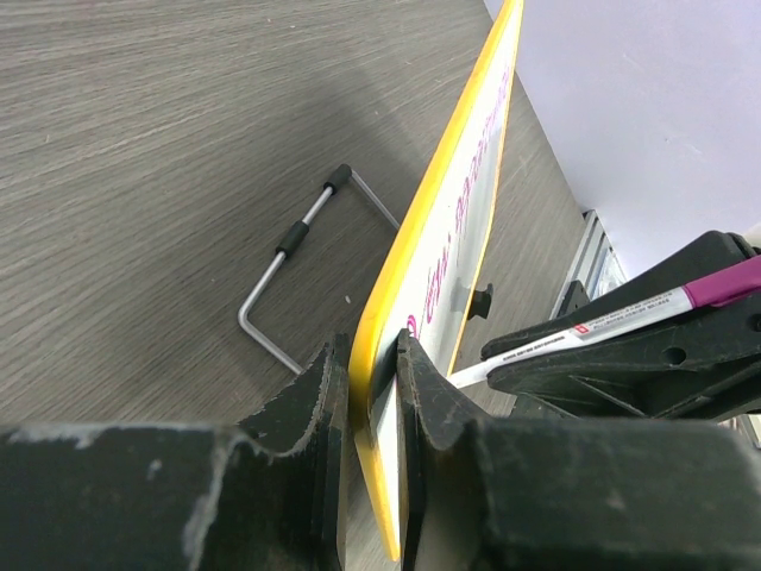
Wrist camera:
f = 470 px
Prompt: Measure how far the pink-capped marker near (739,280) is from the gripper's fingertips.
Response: About 15.5 cm.

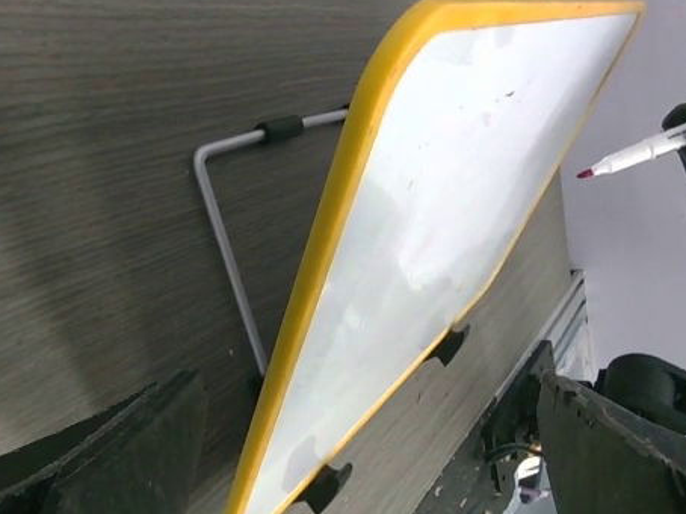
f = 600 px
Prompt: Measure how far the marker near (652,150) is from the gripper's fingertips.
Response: About 19.8 cm.

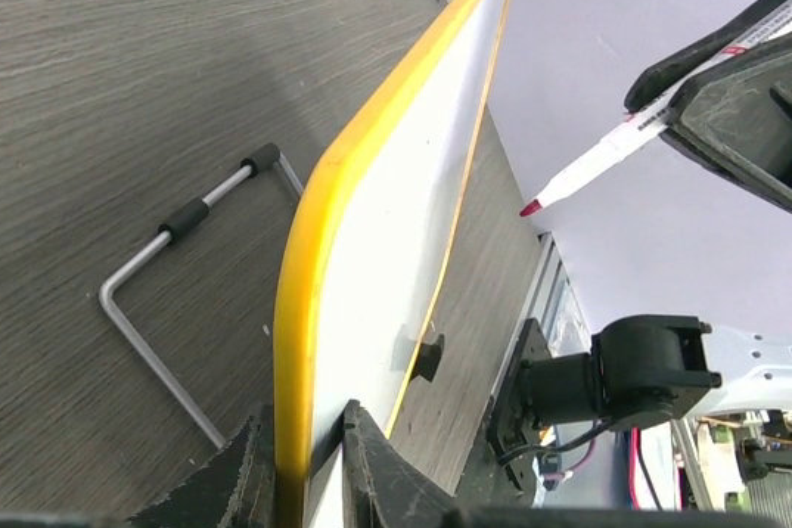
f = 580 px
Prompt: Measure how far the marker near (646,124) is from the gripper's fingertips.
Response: About 14.5 cm.

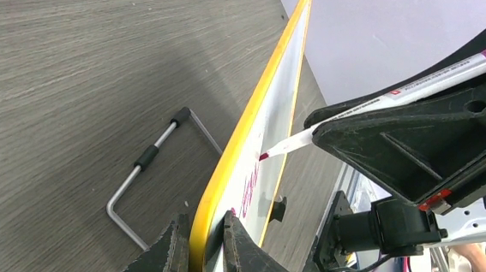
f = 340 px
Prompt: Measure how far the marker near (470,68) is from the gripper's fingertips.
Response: About 15.8 cm.

